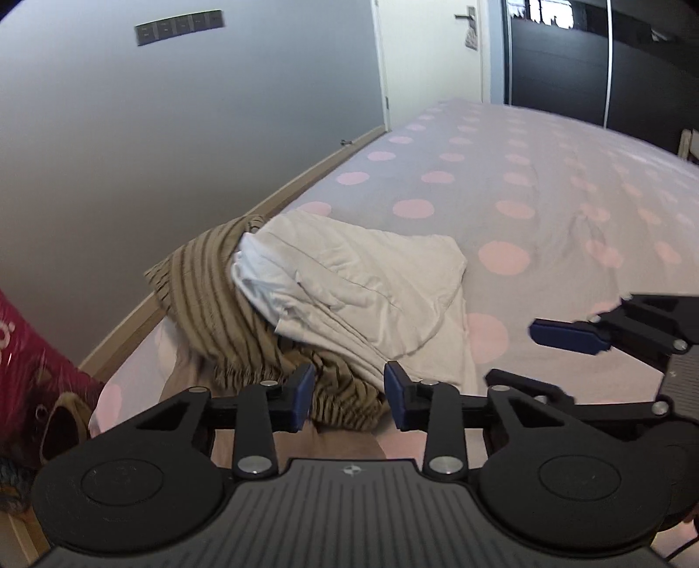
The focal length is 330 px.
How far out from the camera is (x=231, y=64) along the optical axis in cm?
108.0

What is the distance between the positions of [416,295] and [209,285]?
208 millimetres

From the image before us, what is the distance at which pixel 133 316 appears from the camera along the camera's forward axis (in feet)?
3.629

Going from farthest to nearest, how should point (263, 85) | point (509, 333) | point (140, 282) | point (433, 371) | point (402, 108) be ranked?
point (402, 108)
point (263, 85)
point (140, 282)
point (509, 333)
point (433, 371)

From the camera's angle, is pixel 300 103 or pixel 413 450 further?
pixel 300 103

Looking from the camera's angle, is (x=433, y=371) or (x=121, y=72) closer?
(x=433, y=371)

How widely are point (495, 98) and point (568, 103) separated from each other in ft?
1.842

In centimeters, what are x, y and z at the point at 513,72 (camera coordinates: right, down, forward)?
(117.6, -157.5, 174.6)

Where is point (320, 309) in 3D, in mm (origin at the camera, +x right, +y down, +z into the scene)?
(-22, 13, 258)

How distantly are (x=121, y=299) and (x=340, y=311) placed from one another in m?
1.130

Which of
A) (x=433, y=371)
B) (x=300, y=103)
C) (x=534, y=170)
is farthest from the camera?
(x=300, y=103)

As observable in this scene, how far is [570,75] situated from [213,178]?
2.367m

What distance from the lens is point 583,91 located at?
1.528m

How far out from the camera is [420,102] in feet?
7.274

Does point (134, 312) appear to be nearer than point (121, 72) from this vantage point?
No

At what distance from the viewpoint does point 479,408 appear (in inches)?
3.36

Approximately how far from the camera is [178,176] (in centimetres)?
109.1

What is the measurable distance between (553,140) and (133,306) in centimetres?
165.4

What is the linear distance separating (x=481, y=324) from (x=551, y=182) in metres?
0.516

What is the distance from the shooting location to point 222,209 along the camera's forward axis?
52.76 inches

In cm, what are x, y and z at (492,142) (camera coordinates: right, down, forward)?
(43.9, -45.8, 86.2)

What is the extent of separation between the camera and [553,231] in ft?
1.632

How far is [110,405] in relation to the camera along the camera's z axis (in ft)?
1.077
